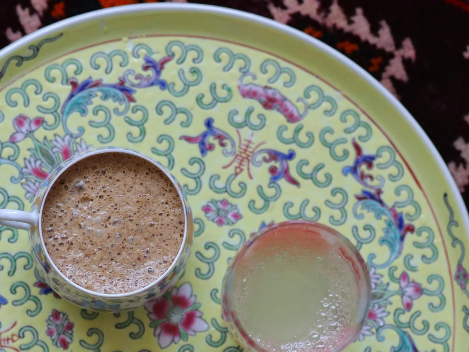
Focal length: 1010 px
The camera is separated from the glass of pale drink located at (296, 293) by 423mm.
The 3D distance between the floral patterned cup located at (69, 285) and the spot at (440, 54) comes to 227mm.
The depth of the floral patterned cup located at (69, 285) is 386mm.
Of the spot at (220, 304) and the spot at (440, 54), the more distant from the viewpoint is the spot at (440, 54).
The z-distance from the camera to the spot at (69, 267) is 394mm.
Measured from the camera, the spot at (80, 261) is 395mm away.
